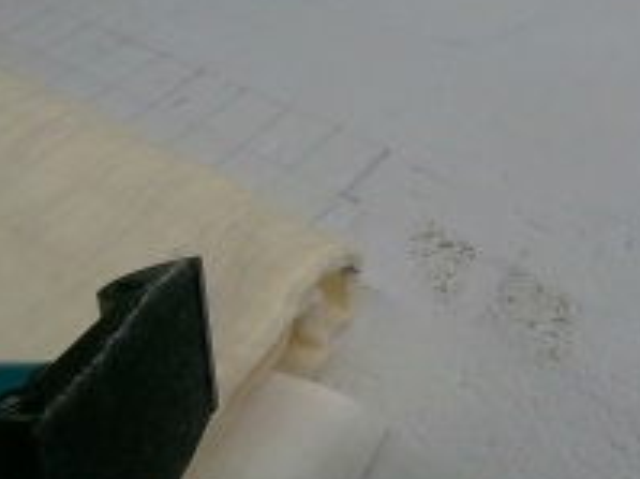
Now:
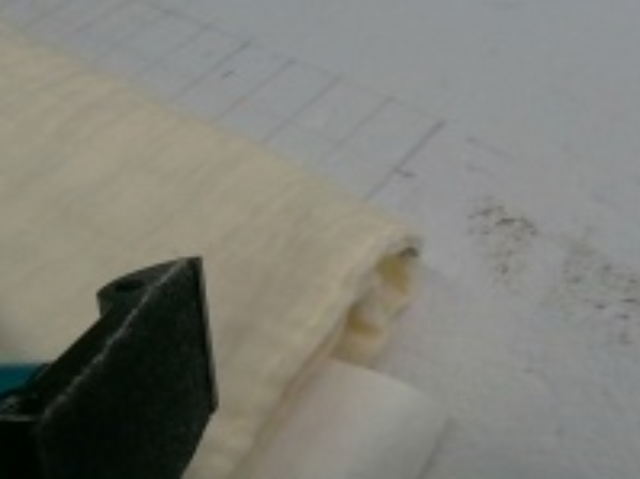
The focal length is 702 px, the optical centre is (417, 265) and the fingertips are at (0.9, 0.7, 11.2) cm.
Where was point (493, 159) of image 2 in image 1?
[435, 186]
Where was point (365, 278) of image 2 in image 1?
[306, 294]
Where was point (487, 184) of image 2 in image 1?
[428, 210]
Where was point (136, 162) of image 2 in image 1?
[87, 182]
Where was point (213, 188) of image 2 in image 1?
[162, 208]
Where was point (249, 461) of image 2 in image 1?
[197, 467]
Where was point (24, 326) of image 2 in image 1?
out of view
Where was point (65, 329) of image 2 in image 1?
[18, 343]
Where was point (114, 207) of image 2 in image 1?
[64, 226]
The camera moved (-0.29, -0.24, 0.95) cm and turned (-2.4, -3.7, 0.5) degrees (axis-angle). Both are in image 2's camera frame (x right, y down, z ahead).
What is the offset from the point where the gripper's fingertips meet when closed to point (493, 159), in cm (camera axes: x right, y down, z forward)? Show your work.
In image 1: (435, 186)
Lens distortion: small
Without the rotation = (435, 186) rotated by (2.4, 3.7, -0.5) degrees = (480, 155)
Parallax in x = 480 - 493 = -13 px
Pixels from centre = 480 - 417 = 63 px
Depth = (focal length × move right - pixels from centre × move ahead) / parallax = (702 × (-0.29) - 63 × 0.95) / (-13) = (-203.58 - 59.85) / (-13) = -263.43 / (-13) = 20.3 cm
Right of the camera = (x - centre x) × depth / focal length = (493 - 417) × 20.3 / 702 = 2.2 cm
Down from the camera = (y - centre y) × depth / focal length = (159 - 265) × 20.3 / 702 = -3.1 cm
From the fingertips = (right, down, depth) - fingertips = (2.2, -3.1, 20.3) - (0.9, 0.7, 11.2) = (1.3, -3.8, 9.1) cm
Would the fingertips close on that exact spot? no
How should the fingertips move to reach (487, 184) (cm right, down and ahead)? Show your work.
In image 1: (428, 210)
Lens distortion: small
Without the rotation = (428, 210) rotated by (2.4, 3.7, -0.5) degrees = (473, 180)
Parallax in x = 473 - 487 = -14 px
Pixels from centre = 473 - 417 = 56 px
Depth = (focal length × move right - pixels from centre × move ahead) / parallax = (702 × (-0.29) - 56 × 0.95) / (-14) = (-203.58 - 53.2) / (-14) = -256.78 / (-14) = 18.3 cm
Right of the camera = (x - centre x) × depth / focal length = (487 - 417) × 18.3 / 702 = 1.8 cm
Down from the camera = (y - centre y) × depth / focal length = (184 - 265) × 18.3 / 702 = -2.1 cm
From the fingertips = (right, down, depth) - fingertips = (1.8, -2.1, 18.3) - (0.9, 0.7, 11.2) = (0.9, -2.8, 7.1) cm
Would the fingertips close on that exact spot? no
